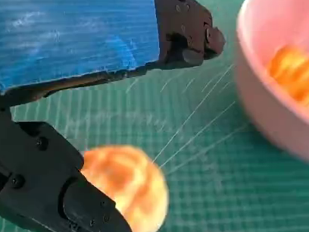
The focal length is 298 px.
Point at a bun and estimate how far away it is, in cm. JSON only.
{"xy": [135, 187], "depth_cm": 20.8}
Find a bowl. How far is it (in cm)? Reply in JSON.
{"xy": [277, 129], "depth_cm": 23.0}
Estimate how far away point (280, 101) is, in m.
0.208
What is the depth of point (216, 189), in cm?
25.8
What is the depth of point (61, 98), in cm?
29.2
